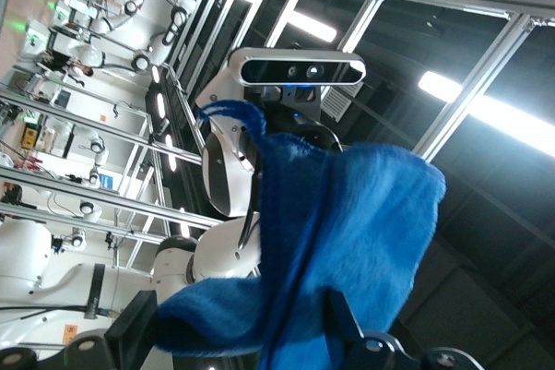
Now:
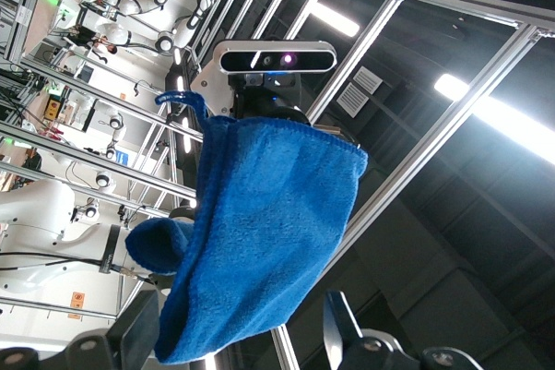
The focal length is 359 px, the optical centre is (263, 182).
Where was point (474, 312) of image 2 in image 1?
[480, 310]
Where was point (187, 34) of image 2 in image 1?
[163, 51]
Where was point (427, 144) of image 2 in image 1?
[426, 146]
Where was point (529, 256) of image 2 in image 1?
[529, 248]
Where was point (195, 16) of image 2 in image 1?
[170, 31]
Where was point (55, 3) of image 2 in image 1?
[23, 28]
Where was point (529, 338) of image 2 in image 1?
[539, 332]
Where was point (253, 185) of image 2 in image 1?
moved
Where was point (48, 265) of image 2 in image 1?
[24, 318]
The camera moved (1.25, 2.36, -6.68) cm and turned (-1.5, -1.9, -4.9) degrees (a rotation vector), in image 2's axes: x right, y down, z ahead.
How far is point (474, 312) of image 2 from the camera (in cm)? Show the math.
Same point in image 1: (480, 310)
Lens distortion: small
Corrected for the turn = (480, 310) rotated by (1.5, 1.9, 4.9) degrees = (483, 321)
Shift in x = 483 - 474 = 9 px, too small to triangulate
Estimated depth ~ 202.3 cm
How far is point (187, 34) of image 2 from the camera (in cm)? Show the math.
Same point in image 1: (163, 51)
Lens distortion: small
Corrected for the turn = (163, 51) rotated by (1.5, 1.9, 4.9) degrees = (187, 34)
Shift in x = 187 - 187 = 0 px, too small to triangulate
Estimated depth ~ 243.7 cm
